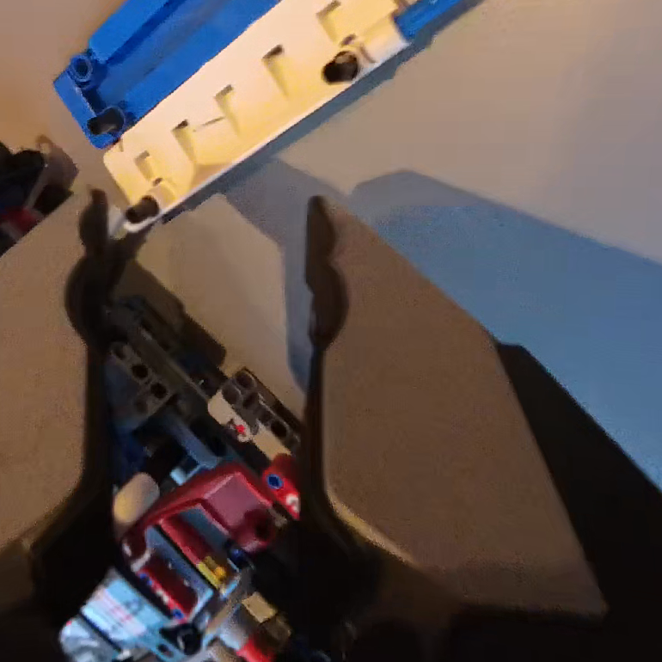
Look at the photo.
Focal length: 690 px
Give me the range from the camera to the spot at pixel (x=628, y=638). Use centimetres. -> 6.9
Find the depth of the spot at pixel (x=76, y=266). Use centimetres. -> 10.2
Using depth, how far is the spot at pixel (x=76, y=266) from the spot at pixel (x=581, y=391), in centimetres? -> 11.9
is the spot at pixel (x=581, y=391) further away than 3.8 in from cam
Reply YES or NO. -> YES.
